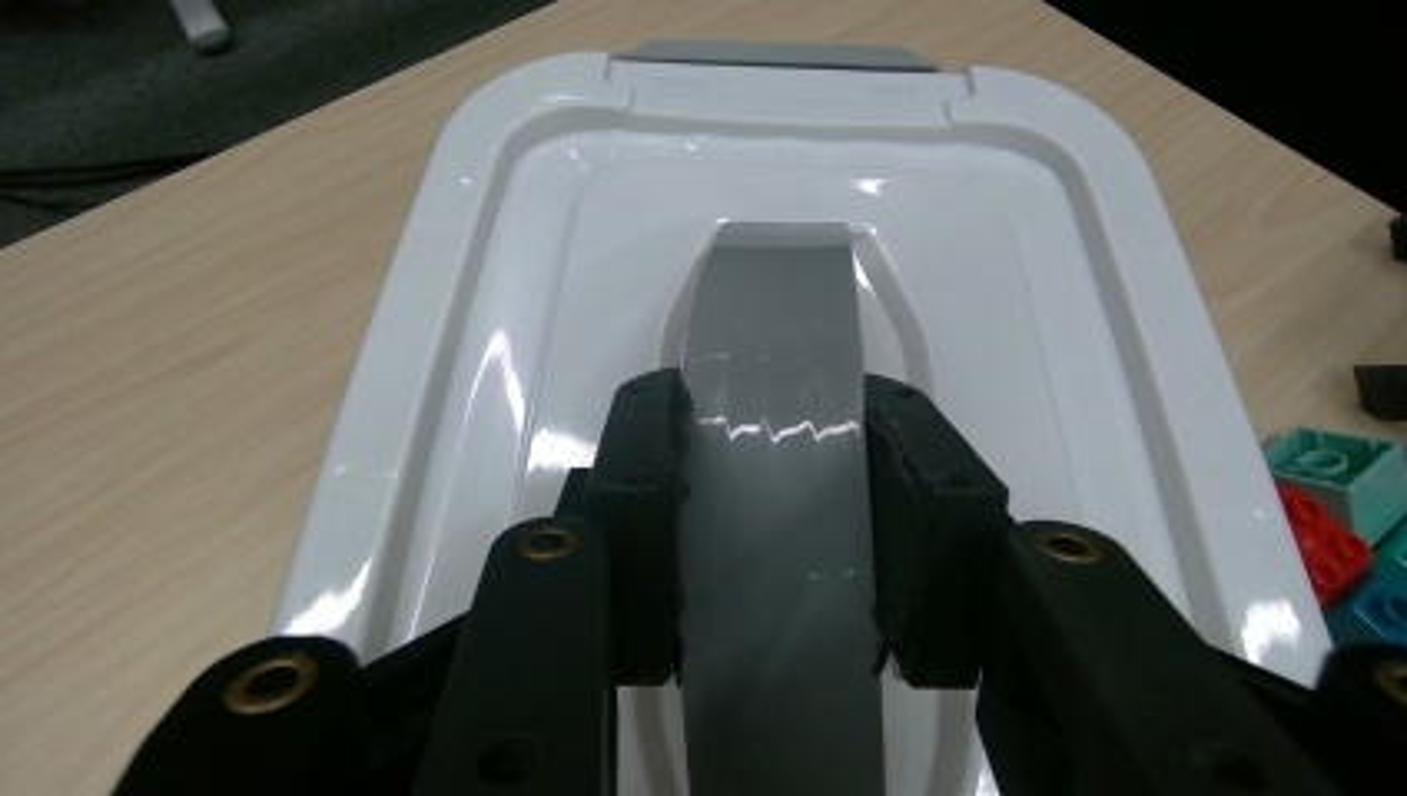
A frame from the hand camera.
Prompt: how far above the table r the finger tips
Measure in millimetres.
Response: 148

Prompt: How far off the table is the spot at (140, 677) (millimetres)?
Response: 0

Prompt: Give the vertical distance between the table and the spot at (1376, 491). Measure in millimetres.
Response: 25

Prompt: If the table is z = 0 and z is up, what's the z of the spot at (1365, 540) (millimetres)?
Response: 16

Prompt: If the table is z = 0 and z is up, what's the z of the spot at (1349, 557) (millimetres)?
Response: 19

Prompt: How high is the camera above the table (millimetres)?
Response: 249

